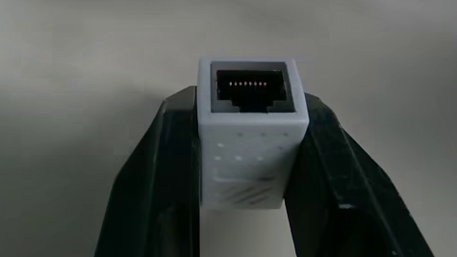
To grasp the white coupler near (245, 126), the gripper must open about 2.0 cm.
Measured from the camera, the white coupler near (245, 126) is 6.9 cm away.
